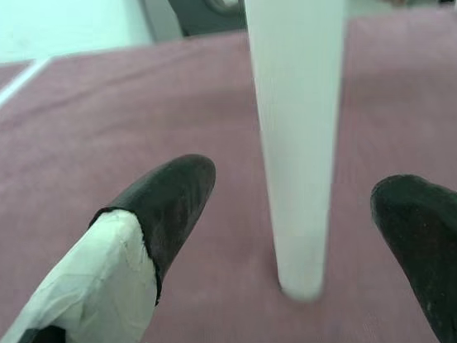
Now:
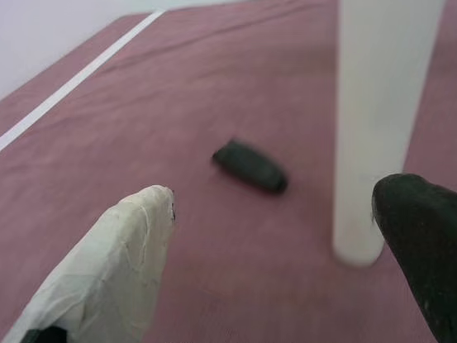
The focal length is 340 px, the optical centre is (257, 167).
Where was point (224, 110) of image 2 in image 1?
[128, 169]
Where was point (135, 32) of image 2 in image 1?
[17, 86]
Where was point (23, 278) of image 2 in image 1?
out of view
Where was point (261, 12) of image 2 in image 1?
[155, 59]
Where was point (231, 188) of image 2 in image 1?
hidden
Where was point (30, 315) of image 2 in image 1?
on the gripper
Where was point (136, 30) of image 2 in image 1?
[17, 83]
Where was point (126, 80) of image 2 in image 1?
[10, 144]
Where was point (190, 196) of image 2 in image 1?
hidden
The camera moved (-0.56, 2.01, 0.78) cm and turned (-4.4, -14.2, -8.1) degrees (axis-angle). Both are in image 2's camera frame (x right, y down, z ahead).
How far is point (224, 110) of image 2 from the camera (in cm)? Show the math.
Match in image 1: (128, 169)
Lens distortion: small
With the camera's turn undone = (128, 169) rotated by (4.4, 14.2, 8.1) degrees = (220, 132)
Disparity in y = 132 - 110 = 22 px
Pixels from centre = 132 - 167 = -35 px
Depth = (focal length * move down - pixels from centre * move ahead) / disparity = (340 * 2.01 - (-35) * 0.78) / 22 = (683.4 - (-27.3)) / 22 = 710.7 / 22 = 32.3 cm
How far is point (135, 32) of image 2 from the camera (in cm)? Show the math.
Match in image 1: (17, 86)
Lens distortion: small
With the camera's turn undone = (17, 86) rotated by (4.4, 14.2, 8.1) degrees = (136, 45)
Disparity in y = 45 - 32 = 13 px
Pixels from centre = 45 - 167 = -122 px
Depth = (focal length * move down - pixels from centre * move ahead) / disparity = (340 * 2.01 - (-122) * 0.78) / 13 = (683.4 - (-95.16)) / 13 = 778.56 / 13 = 59.9 cm
